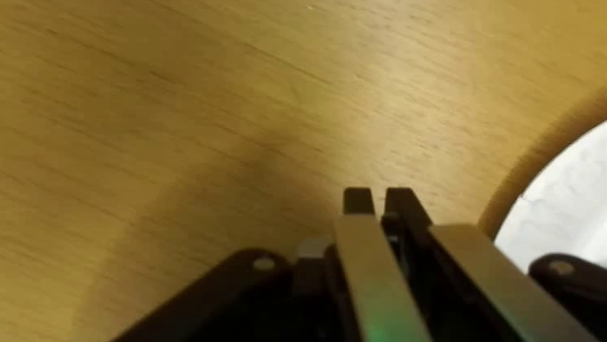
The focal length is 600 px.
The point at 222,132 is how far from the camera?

It's roughly 24.5 centimetres from the lens.

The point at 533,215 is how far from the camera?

It's roughly 25.4 centimetres from the lens.

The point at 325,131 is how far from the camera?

It's roughly 25.0 centimetres from the lens.

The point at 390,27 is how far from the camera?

It's roughly 24.7 centimetres from the lens.

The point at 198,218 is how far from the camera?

It's roughly 24.9 centimetres from the lens.

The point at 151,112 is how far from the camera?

It's roughly 24.0 centimetres from the lens.

